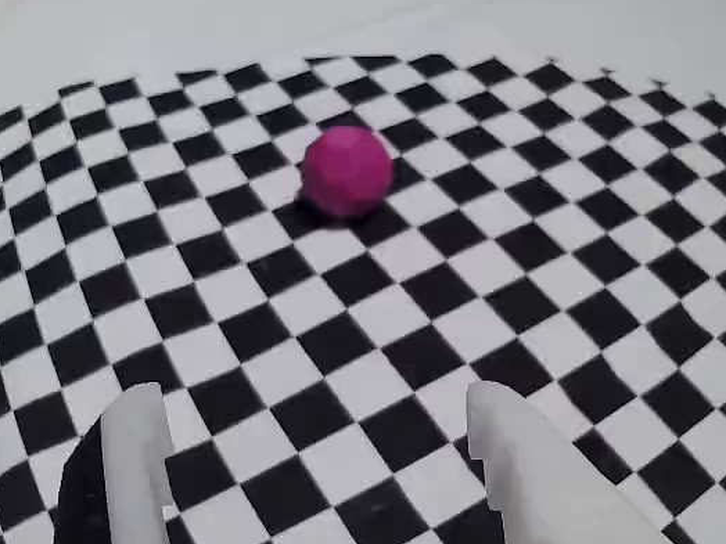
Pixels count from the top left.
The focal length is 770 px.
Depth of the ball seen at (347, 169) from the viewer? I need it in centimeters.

About 26 cm

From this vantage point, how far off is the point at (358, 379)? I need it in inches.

About 9 in

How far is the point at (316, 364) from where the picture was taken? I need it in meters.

About 0.24 m

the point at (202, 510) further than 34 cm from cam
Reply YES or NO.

NO

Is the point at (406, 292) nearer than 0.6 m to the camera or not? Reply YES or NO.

YES

